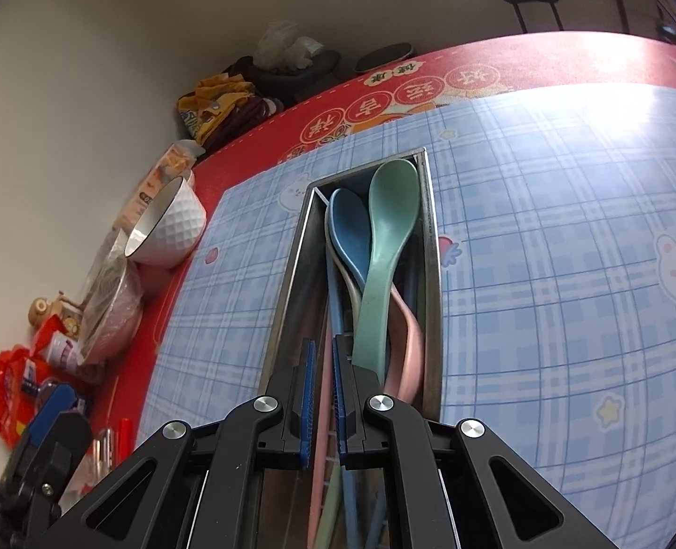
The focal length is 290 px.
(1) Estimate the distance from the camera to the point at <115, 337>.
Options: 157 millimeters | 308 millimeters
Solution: 308 millimeters
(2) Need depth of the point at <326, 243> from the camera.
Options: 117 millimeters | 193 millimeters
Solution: 193 millimeters
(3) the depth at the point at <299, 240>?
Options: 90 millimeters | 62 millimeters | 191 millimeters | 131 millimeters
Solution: 191 millimeters
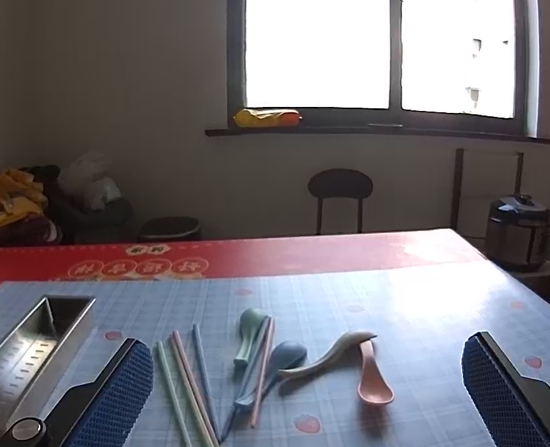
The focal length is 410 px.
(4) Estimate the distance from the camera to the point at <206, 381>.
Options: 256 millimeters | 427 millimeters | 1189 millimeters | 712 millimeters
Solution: 427 millimeters
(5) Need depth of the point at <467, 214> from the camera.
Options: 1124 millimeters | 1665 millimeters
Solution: 1665 millimeters
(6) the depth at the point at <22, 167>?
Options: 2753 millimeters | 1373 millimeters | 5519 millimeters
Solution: 1373 millimeters
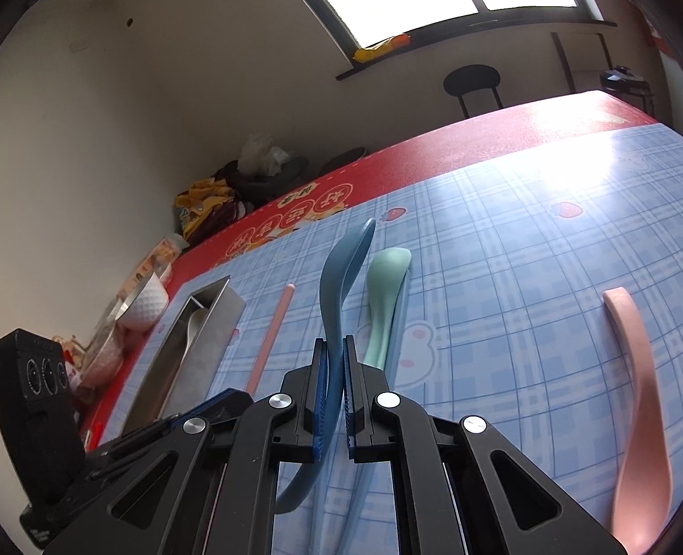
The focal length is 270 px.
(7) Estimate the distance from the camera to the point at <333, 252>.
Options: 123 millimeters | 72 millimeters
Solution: 123 millimeters
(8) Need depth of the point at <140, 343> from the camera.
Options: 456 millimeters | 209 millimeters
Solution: 456 millimeters
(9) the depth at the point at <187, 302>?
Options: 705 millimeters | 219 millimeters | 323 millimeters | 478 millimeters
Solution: 323 millimeters
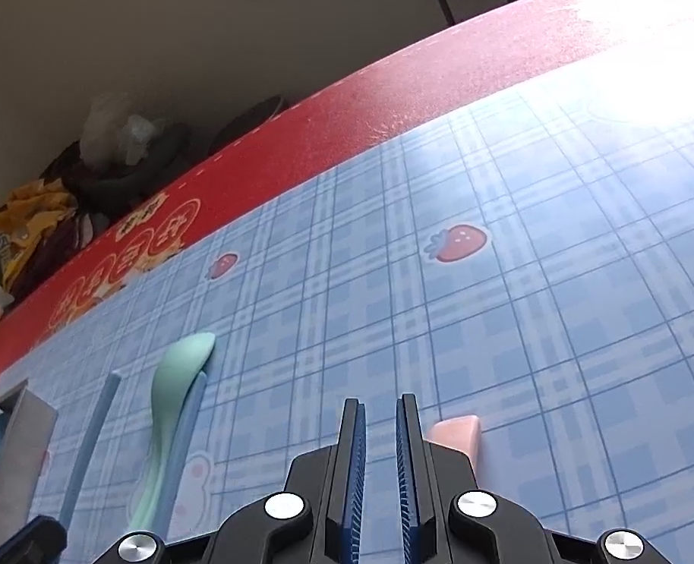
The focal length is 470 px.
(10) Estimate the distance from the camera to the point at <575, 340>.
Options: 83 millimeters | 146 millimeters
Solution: 146 millimeters
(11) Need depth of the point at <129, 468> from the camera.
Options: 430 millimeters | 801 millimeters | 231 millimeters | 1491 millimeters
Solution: 231 millimeters
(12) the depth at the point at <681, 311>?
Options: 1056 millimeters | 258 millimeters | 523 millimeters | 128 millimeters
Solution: 128 millimeters
